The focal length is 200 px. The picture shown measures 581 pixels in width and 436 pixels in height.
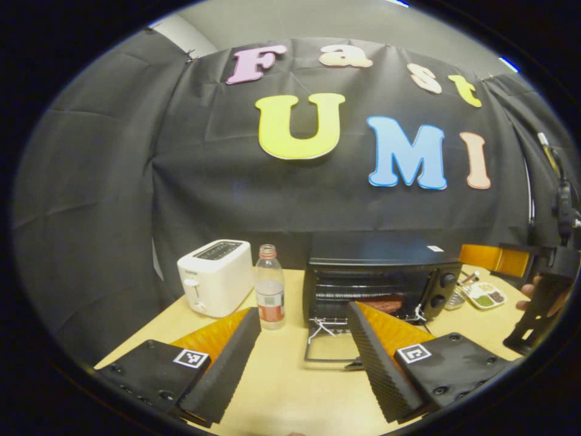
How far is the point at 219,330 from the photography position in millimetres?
96

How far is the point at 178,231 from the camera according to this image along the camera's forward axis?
2.541 feet

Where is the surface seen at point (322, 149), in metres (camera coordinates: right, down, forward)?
(0.117, -0.284, 0.664)

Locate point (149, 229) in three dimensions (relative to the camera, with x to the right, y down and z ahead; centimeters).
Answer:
(-61.9, 5.3, 68.1)

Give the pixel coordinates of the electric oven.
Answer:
(379, 278)

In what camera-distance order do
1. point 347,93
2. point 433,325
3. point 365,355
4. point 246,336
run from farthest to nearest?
1. point 347,93
2. point 433,325
3. point 246,336
4. point 365,355

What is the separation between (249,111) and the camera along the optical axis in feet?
2.214

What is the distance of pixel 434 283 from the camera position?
316 mm

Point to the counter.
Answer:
(284,387)

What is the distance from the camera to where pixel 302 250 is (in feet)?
2.391

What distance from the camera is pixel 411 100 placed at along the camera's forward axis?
58.1cm

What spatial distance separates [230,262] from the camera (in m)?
0.461

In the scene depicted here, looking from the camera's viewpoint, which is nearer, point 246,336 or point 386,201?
point 246,336

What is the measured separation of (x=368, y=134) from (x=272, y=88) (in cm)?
46.1

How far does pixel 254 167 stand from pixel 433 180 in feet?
2.358

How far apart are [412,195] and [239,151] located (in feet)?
2.289

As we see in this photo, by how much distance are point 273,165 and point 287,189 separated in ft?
0.383

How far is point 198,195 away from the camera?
74.2 centimetres

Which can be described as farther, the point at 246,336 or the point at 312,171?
the point at 312,171
